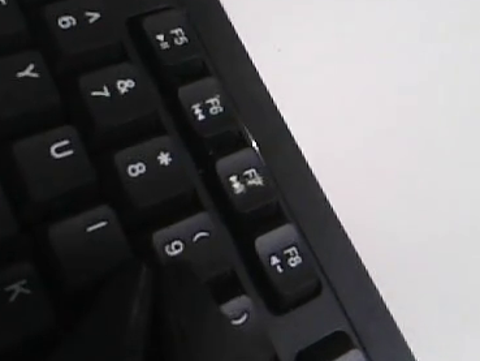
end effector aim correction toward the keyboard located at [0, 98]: Left 3 cm, up 4 cm
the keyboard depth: 14 cm
